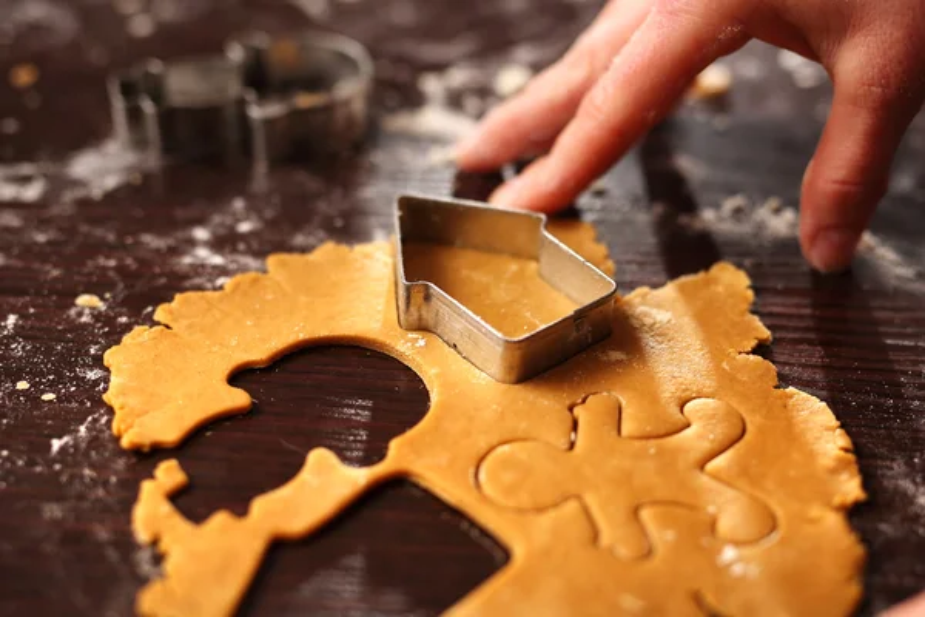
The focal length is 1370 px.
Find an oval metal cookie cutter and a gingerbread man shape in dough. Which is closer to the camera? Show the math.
Oval metal cookie cutter: pixel (247, 99), depth ≈ 45.3 cm
Gingerbread man shape in dough: pixel (629, 474), depth ≈ 32.6 cm
Depths: 32.6 < 45.3
Answer: gingerbread man shape in dough
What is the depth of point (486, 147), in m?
0.439
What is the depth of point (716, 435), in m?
0.337
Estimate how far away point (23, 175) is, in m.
0.441
